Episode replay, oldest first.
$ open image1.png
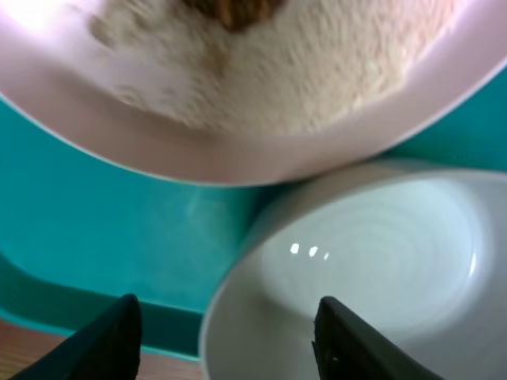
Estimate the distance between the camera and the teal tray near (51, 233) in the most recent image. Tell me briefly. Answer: I'd estimate 14.1 centimetres.
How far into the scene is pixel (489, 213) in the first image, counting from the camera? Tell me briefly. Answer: It's about 12.4 centimetres away.
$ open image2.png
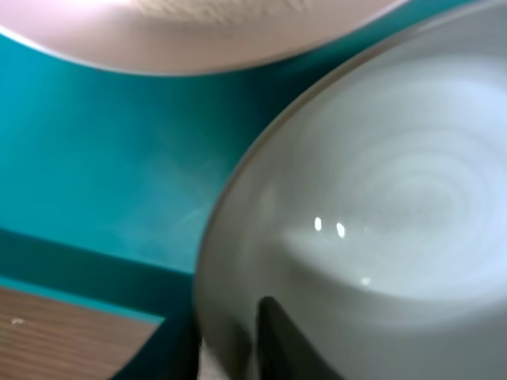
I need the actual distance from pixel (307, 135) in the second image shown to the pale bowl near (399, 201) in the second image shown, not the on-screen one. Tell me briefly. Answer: approx 3.6 centimetres
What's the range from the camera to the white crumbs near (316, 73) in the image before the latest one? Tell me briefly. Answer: That's 10.8 centimetres.
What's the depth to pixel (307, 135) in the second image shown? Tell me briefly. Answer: The depth is 10.0 centimetres.
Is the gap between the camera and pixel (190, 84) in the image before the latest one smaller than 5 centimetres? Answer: No.
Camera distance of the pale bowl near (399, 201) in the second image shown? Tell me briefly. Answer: Looks like 10.9 centimetres.
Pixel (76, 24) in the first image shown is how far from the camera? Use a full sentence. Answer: The camera is 10.0 centimetres from pixel (76, 24) in the first image shown.
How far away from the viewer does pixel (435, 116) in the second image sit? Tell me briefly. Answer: It's 9.8 centimetres away.
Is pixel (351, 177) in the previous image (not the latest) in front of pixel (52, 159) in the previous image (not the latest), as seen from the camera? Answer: Yes.
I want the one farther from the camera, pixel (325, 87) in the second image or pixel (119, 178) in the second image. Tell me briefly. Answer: Pixel (119, 178) in the second image.
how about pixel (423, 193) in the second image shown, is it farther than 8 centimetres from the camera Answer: Yes.
